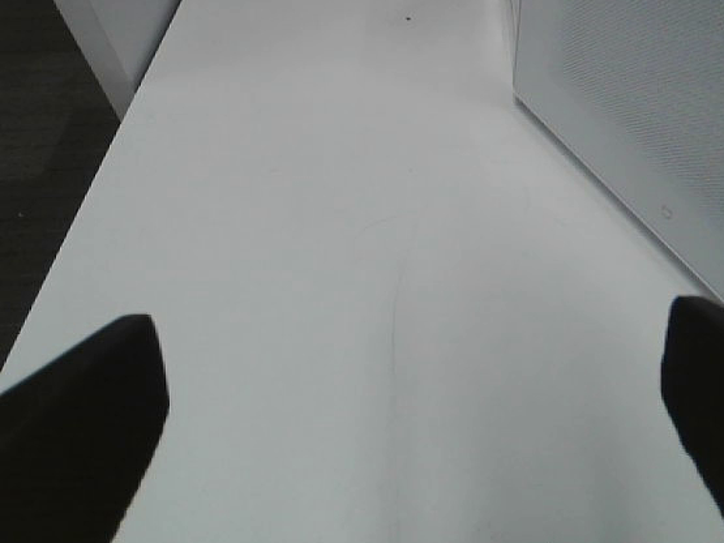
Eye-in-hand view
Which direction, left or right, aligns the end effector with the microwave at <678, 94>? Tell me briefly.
Looks like right.
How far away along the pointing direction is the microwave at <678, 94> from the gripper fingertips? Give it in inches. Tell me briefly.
10.0 inches in the pointing direction.
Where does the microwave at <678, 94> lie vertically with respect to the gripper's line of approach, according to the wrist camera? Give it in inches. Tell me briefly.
About 0.2 inches up.
